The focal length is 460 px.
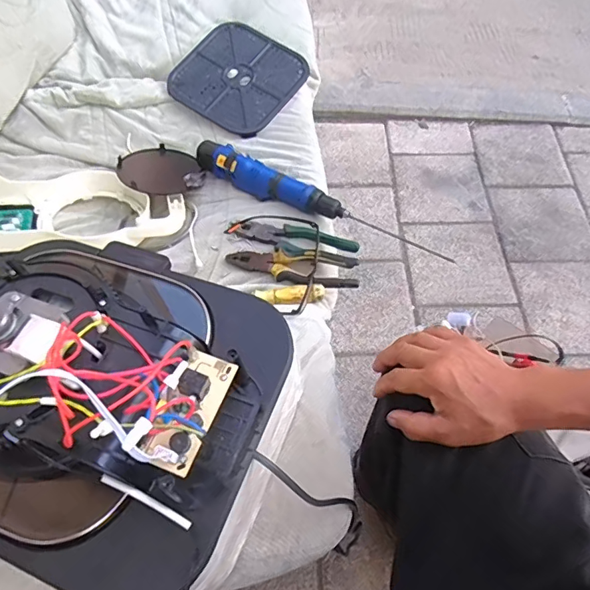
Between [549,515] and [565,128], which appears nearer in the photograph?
[549,515]

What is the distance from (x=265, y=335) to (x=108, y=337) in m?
0.137

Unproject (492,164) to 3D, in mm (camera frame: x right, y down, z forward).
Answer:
(547, -361, 1286)

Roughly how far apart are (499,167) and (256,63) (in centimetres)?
76.3

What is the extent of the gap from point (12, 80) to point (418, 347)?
81.9 cm

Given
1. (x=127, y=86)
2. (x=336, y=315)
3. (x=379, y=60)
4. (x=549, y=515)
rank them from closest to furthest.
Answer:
(x=549, y=515)
(x=127, y=86)
(x=336, y=315)
(x=379, y=60)

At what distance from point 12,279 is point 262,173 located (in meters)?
0.424

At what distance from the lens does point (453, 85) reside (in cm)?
135.3

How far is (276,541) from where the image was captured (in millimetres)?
476

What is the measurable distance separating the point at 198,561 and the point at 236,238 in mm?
478

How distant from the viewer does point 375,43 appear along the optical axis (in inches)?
59.87

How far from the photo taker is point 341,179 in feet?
4.190

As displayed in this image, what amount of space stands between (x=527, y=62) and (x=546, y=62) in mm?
58

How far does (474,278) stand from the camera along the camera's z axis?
1.114 m

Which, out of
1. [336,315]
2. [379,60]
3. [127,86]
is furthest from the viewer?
[379,60]

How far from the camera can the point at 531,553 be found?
1.414ft

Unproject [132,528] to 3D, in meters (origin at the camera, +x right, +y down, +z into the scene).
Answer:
(-0.123, 0.177, 0.352)

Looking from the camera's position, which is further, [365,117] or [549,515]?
[365,117]

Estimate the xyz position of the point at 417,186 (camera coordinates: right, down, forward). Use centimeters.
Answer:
(33.1, -29.4, 125.6)

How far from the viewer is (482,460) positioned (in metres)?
0.473

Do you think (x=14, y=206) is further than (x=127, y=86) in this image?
No

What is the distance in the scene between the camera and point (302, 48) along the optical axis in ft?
2.880

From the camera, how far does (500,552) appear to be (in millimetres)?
439
